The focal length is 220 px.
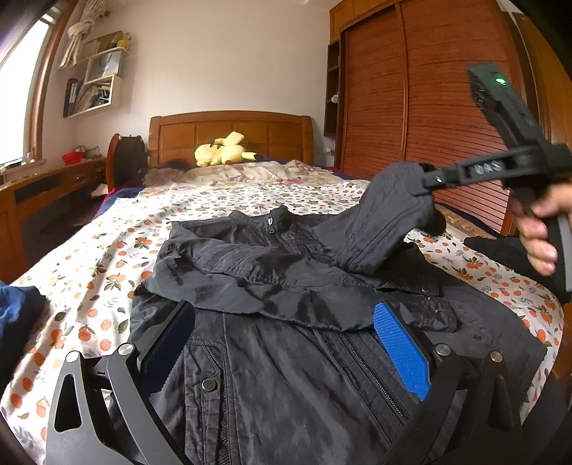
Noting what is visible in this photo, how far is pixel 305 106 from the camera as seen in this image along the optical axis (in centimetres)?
189.8

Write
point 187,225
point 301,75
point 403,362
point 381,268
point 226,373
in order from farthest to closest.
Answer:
1. point 301,75
2. point 187,225
3. point 381,268
4. point 226,373
5. point 403,362

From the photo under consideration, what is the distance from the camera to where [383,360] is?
19.2 cm

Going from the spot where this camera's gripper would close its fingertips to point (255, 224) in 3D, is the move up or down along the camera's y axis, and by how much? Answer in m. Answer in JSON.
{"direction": "up", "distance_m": 0.077}

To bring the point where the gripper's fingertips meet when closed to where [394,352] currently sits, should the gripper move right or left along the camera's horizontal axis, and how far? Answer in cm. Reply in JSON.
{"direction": "right", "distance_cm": 5.1}

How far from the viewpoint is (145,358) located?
62 millimetres

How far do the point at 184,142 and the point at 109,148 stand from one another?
845 mm

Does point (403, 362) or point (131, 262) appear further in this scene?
point (131, 262)

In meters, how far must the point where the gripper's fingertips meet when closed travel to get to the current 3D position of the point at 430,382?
0.096

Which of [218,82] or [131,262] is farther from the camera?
[218,82]

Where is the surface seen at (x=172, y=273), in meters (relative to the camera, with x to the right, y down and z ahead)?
(-0.180, 0.054, 0.319)

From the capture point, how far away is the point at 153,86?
135.9 centimetres

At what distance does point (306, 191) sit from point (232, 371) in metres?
0.947

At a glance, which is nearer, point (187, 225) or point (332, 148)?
point (187, 225)

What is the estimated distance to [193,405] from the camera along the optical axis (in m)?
0.146

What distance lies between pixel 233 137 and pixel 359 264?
1642mm

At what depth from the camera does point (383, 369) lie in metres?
0.181

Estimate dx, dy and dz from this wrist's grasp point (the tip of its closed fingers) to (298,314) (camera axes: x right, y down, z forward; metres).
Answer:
(0.017, 0.054, 0.120)

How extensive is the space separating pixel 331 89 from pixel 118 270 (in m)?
2.299

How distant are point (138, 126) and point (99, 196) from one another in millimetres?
845

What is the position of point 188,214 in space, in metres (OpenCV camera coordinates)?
(-0.315, -0.085, 0.672)

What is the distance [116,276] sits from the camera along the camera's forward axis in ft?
1.050

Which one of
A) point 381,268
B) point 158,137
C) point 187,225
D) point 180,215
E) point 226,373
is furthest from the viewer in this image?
point 158,137

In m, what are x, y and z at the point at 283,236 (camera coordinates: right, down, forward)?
(-0.003, -0.009, 0.519)

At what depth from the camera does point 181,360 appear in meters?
0.194

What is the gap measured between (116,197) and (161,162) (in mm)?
843

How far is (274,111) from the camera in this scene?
1.832 m
